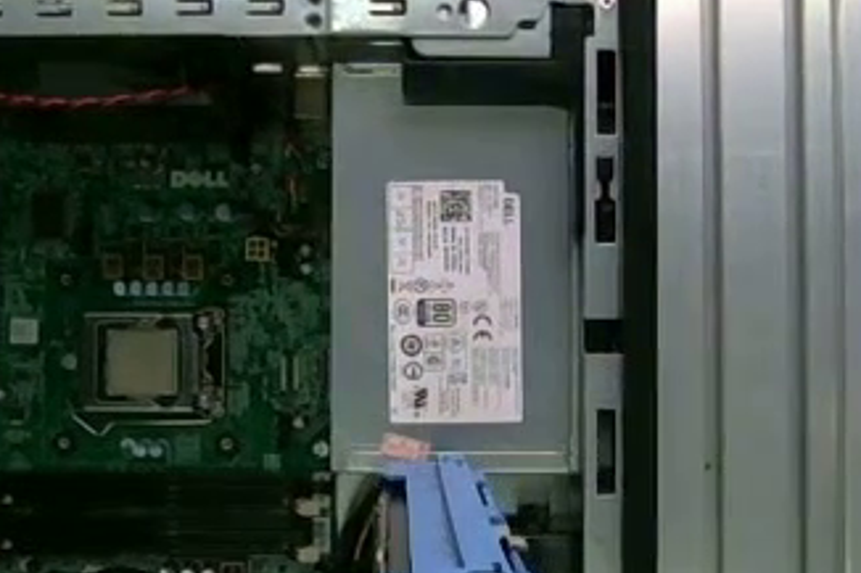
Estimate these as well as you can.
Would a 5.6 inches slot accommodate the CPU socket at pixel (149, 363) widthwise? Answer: Yep.
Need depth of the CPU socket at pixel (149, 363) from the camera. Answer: 472 millimeters.
